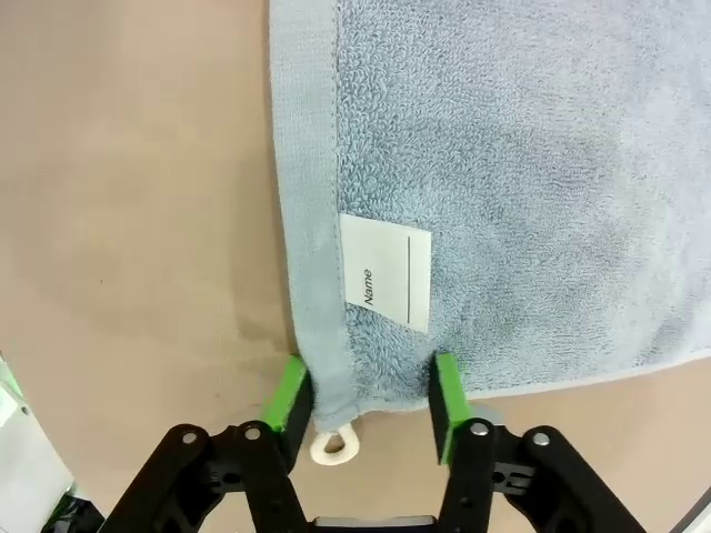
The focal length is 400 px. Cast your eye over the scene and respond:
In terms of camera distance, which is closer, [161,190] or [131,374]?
[161,190]

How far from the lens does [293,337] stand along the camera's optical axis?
0.14 metres

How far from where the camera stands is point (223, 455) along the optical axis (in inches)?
3.74

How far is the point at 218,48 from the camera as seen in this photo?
0.329ft

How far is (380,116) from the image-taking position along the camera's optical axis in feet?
0.37

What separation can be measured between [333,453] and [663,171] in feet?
0.61

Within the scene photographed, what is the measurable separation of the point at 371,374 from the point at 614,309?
0.11 metres

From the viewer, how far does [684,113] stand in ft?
0.37

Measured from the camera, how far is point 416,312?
0.14 metres

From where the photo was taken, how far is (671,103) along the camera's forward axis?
11.0 cm

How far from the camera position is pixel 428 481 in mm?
188

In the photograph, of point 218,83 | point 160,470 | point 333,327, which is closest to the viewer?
point 160,470

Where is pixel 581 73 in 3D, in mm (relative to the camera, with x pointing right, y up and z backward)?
(74, 66, -107)

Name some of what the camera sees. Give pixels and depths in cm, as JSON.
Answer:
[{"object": "towel", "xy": [533, 168], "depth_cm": 12.1}, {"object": "white name label", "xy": [386, 271], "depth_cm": 13.1}]

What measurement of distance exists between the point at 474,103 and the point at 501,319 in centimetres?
7.9

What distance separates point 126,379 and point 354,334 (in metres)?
0.10

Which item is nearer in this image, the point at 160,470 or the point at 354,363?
the point at 160,470

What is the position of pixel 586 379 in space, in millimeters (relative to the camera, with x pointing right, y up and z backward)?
(108, -50, -164)
